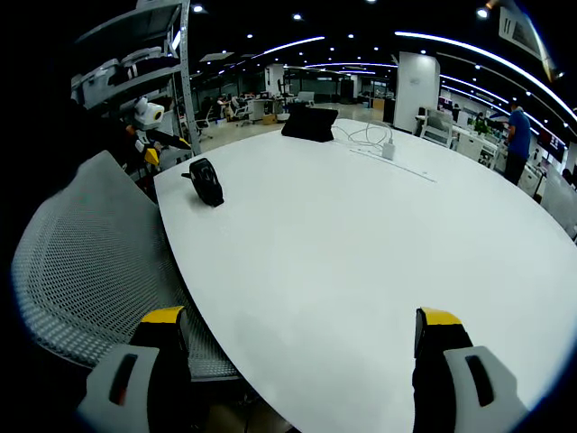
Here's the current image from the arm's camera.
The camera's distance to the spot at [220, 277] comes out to 239 millimetres.
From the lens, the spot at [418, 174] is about 473 millimetres away.
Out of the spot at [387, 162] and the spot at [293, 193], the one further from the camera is the spot at [387, 162].
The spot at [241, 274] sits 243 millimetres from the camera.
